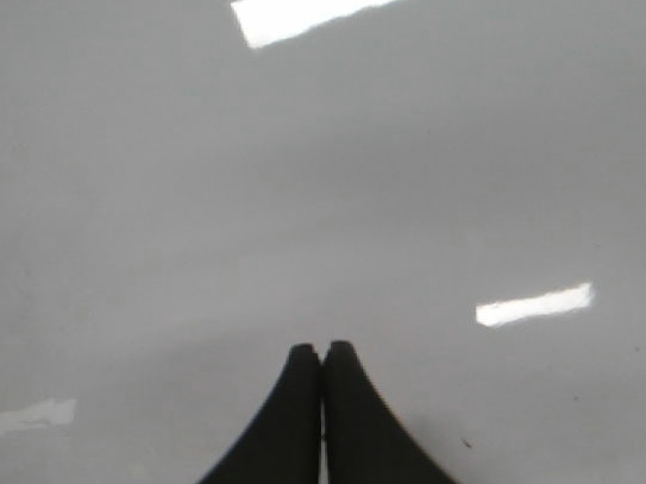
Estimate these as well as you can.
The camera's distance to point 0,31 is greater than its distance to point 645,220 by 0.046 meters.
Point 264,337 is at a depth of 0.211 meters.
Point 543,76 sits 0.197 meters from the camera.
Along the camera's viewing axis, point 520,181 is 0.196 meters out.
